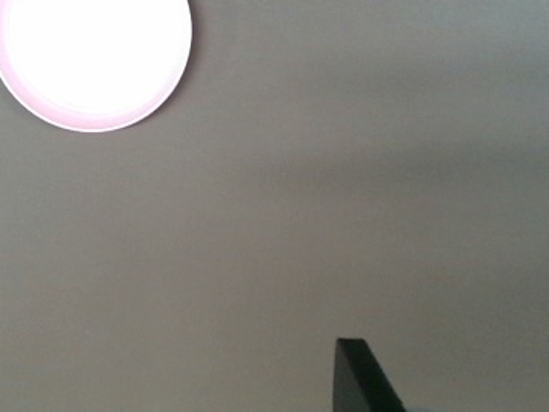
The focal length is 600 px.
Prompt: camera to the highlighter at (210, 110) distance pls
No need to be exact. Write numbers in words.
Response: not in this picture

